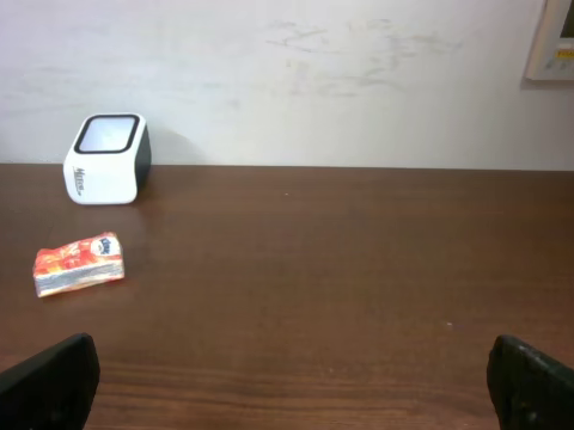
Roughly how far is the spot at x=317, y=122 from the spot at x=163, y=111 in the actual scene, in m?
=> 0.237 m
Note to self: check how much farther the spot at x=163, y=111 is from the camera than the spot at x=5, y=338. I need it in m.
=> 0.278 m
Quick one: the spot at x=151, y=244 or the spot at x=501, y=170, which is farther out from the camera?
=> the spot at x=501, y=170
